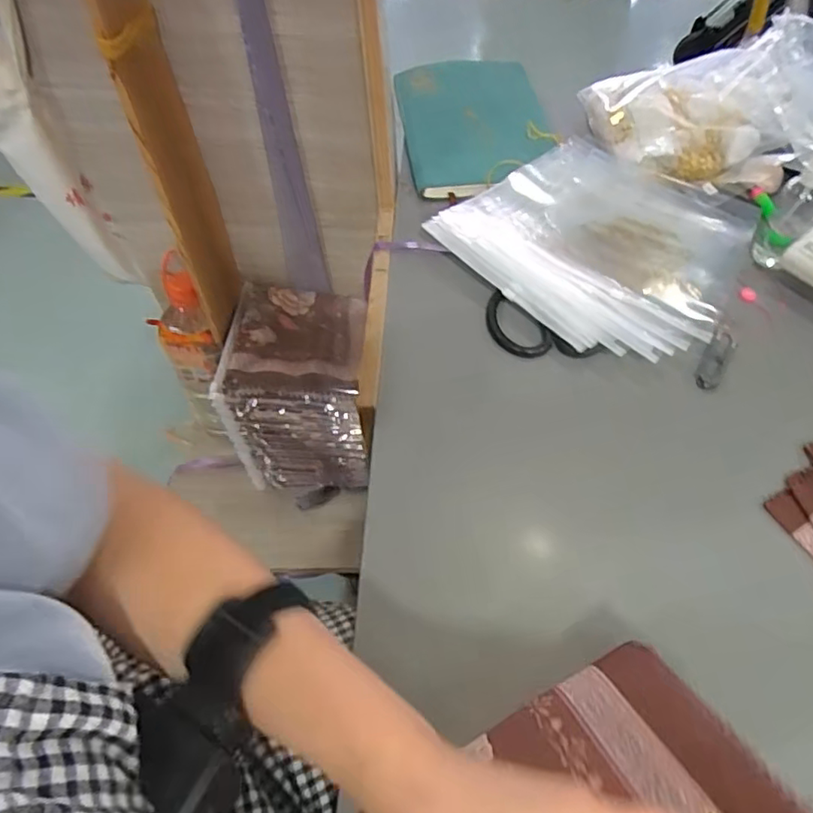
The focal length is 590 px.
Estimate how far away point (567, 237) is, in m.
0.59
